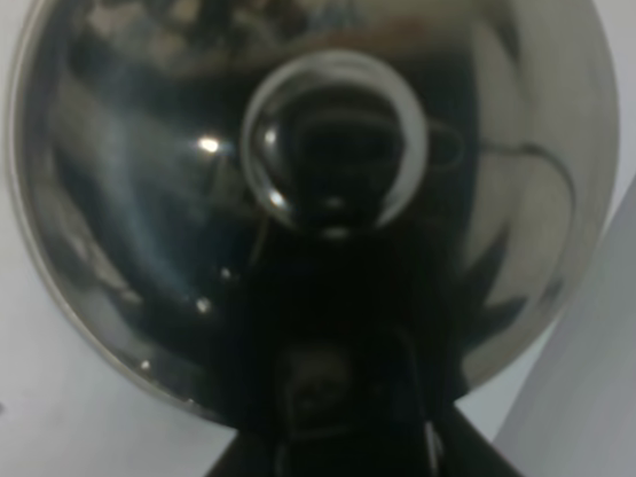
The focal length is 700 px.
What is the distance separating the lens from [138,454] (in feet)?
0.930

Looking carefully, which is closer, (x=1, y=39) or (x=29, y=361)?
(x=1, y=39)

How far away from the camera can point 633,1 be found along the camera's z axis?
28.1cm

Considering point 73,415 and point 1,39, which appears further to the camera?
point 73,415

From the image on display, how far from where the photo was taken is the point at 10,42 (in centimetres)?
18.3

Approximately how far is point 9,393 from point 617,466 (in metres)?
0.314

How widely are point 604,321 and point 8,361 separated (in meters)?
0.307

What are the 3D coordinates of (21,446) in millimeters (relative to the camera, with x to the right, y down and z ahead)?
(-106, 75, 254)

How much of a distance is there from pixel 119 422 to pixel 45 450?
27mm

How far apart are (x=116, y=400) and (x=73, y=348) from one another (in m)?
0.032

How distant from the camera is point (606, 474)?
1.285ft

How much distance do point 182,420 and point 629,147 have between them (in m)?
0.233

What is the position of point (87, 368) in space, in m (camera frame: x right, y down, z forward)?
(-0.081, 0.046, 0.249)

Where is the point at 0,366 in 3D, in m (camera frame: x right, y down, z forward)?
(-0.104, 0.042, 0.232)

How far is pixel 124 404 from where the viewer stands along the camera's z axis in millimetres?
266

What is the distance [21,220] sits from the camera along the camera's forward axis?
0.676 ft

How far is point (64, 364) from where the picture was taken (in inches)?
9.60

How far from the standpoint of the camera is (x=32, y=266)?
0.217m

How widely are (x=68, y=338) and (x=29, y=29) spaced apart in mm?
106

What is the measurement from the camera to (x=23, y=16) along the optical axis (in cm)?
18.1
